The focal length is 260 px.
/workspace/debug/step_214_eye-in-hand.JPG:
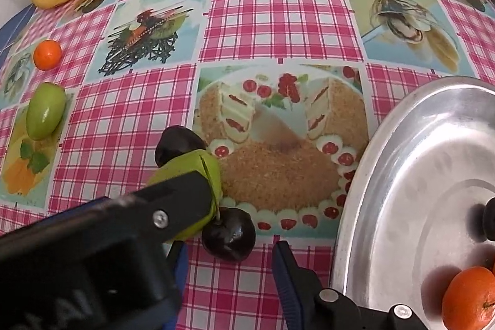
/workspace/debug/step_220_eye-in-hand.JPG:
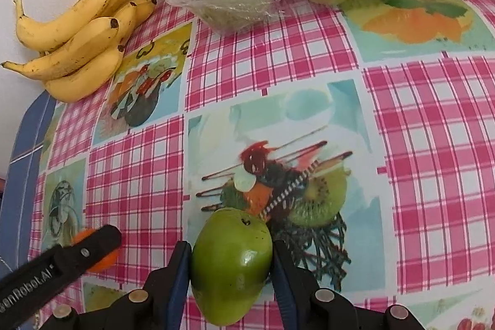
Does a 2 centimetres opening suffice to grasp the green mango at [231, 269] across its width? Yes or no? no
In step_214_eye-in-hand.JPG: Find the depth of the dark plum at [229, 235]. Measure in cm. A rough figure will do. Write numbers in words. twelve centimetres
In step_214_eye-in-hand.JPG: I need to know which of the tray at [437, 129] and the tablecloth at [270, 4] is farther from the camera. the tablecloth
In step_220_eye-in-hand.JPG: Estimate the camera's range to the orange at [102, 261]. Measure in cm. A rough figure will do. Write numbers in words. sixteen centimetres
